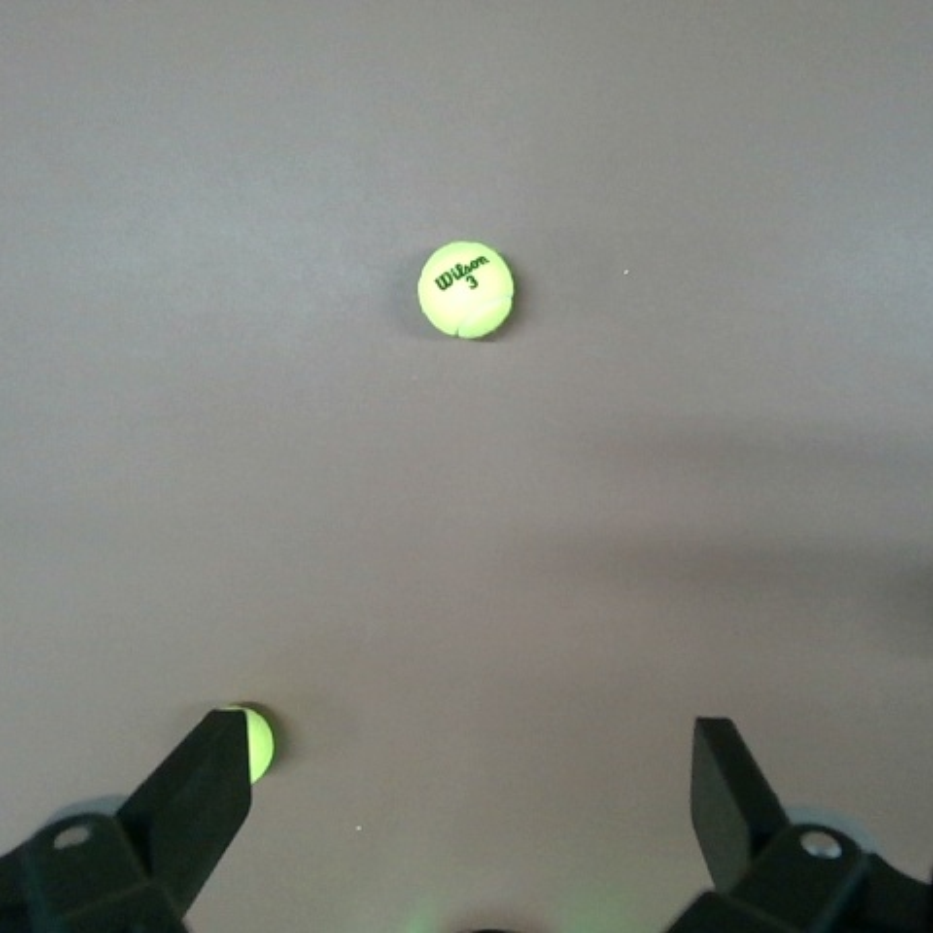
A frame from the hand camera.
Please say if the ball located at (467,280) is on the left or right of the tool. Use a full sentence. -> Measured against the claw, the ball located at (467,280) lies left.
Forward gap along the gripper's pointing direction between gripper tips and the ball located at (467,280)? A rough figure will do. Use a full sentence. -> The ball located at (467,280) lies ahead of the gripper tips, along the gripper axis, by 38 cm.
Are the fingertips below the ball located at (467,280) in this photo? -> Yes.
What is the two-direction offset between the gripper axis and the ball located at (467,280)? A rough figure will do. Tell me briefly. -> You'd move 3 cm left and 16 cm up.
